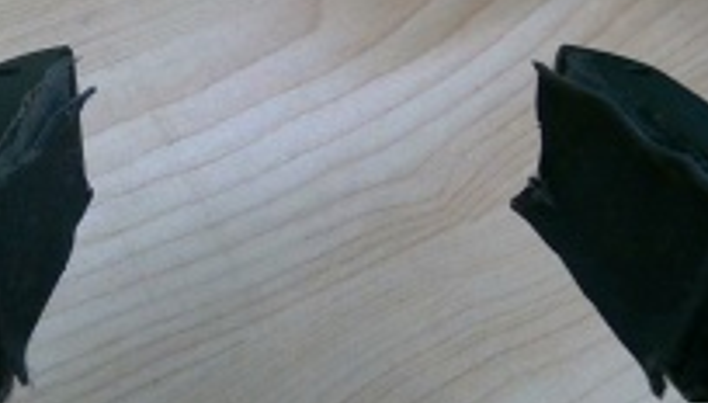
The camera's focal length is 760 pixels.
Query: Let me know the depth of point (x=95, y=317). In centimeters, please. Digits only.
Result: 17.6
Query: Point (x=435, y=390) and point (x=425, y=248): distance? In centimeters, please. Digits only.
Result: 3.6
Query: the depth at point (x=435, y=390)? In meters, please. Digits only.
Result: 0.186
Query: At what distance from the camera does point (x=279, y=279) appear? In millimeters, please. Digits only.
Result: 189
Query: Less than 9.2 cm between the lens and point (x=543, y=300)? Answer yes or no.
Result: No
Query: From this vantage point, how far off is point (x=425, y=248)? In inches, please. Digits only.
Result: 7.9
